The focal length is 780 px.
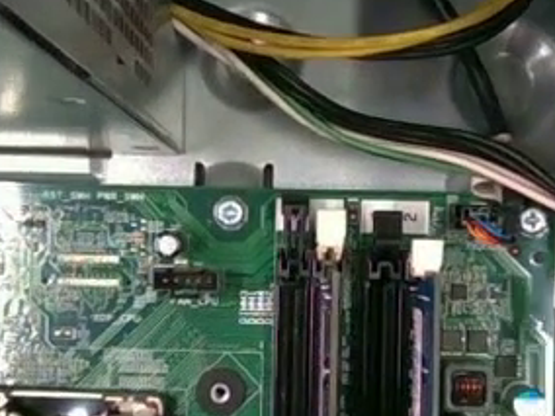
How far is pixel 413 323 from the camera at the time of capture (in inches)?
6.72

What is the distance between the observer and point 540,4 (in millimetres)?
198

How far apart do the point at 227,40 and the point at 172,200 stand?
0.041 meters

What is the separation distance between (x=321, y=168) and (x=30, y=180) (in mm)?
73

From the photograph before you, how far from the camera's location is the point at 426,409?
170mm

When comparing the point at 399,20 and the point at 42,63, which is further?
the point at 399,20

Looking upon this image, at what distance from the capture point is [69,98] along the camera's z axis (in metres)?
0.123

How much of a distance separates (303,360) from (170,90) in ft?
0.222

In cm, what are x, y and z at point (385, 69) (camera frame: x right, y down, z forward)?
(2.7, -3.5, 19.6)

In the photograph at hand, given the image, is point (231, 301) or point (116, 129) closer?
point (116, 129)

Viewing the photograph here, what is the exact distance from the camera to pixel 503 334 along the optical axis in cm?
18.5

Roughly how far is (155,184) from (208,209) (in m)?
0.016

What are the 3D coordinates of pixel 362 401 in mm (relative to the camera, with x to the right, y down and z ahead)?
(19, 43, 171)

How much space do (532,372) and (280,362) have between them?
0.202 feet

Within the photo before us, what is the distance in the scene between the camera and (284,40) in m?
0.167

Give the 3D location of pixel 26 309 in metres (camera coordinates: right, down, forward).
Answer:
(-0.061, 0.025, 0.187)

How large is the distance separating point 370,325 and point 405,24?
0.257ft

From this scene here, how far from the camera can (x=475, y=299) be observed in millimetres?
185

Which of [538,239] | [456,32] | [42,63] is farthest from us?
[538,239]

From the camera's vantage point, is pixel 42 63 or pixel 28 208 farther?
pixel 28 208

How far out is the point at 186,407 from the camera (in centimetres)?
18.5

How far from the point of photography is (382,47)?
16.2 cm

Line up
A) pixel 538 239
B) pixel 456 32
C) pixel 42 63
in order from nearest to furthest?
pixel 42 63 → pixel 456 32 → pixel 538 239
